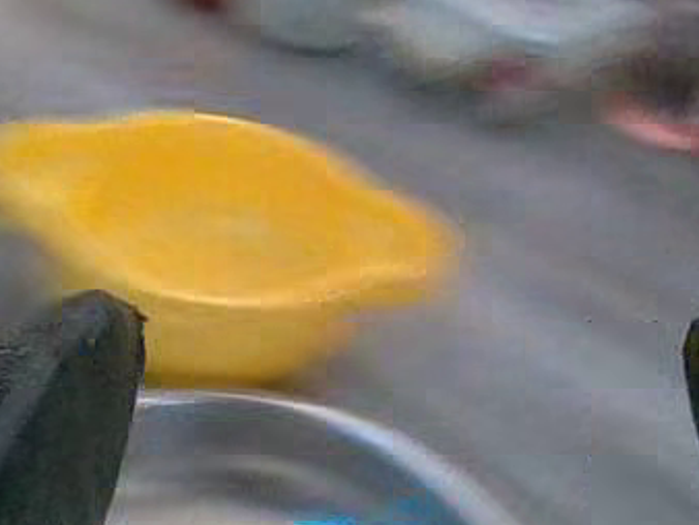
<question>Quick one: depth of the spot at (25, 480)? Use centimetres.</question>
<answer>approximately 6.7 centimetres</answer>
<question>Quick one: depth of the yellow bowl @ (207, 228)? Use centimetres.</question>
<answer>approximately 29.5 centimetres</answer>
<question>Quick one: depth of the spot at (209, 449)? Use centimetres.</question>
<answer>approximately 20.5 centimetres</answer>
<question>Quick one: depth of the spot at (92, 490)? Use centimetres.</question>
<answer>approximately 8.4 centimetres</answer>
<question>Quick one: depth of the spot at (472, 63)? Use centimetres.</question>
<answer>approximately 47.7 centimetres</answer>
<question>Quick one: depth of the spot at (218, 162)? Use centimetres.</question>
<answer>approximately 29.6 centimetres</answer>
